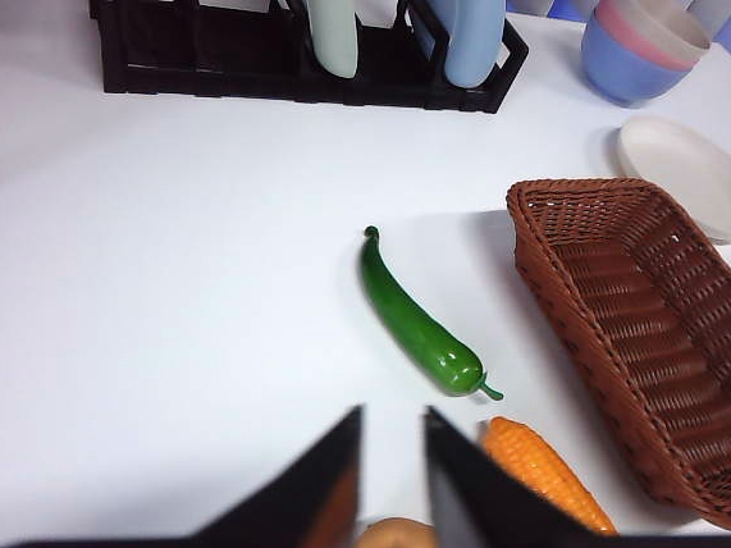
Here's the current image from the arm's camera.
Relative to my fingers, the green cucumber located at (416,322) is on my right.
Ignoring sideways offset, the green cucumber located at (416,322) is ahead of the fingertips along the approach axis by 10.3 in.
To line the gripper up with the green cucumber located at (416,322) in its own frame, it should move 0.6 in to the right and 3.1 in down.
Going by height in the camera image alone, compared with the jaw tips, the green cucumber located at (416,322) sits higher.
